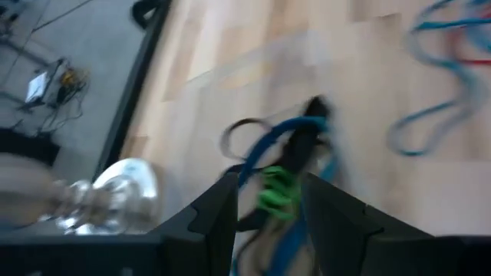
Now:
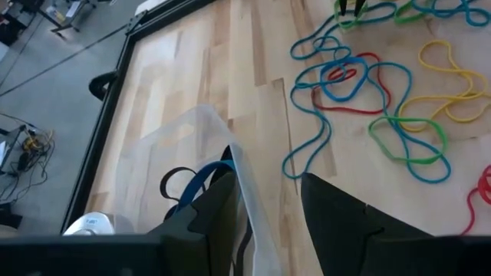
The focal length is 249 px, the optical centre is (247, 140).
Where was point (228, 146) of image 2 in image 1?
[315, 98]
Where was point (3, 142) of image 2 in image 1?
[44, 74]
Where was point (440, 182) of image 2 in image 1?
out of view
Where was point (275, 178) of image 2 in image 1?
[379, 151]
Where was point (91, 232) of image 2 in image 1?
[130, 180]
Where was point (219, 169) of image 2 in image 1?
[300, 128]
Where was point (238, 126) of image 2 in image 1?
[324, 75]
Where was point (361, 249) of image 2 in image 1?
on the gripper
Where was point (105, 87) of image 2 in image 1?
[149, 14]
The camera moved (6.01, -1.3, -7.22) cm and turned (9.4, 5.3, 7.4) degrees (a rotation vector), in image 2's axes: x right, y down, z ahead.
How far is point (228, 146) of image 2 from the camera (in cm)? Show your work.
In image 1: (315, 98)
Lens distortion: small
With the camera's turn undone = (315, 98) rotated by (-9.4, -5.3, -7.4) degrees = (287, 133)
Parallax in x = 287 - 228 = 59 px
Pixels from centre = 287 - 247 = 40 px
Depth = (focal length * move right - pixels from centre * move ahead) / parallax = (249 * 6.01 - 40 * (-7.22)) / 59 = (1496.49 - (-288.8)) / 59 = 1785.29 / 59 = 30.3 cm
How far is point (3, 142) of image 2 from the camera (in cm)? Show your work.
In image 1: (44, 74)
Lens distortion: small
With the camera's turn undone = (44, 74) rotated by (-9.4, -5.3, -7.4) degrees = (3, 142)
Parallax in x = 3 - 3 = 0 px, too small to triangulate
Depth: about 258.3 cm
